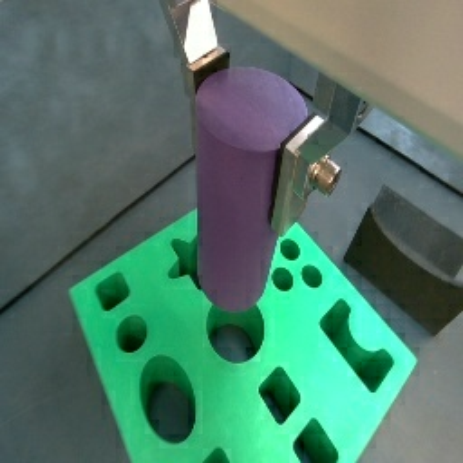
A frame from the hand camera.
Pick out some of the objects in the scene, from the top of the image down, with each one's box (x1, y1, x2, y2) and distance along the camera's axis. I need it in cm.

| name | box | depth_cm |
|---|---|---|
| black curved block | [344, 186, 463, 335] | 30.6 |
| green shape sorter board | [71, 212, 416, 463] | 24.4 |

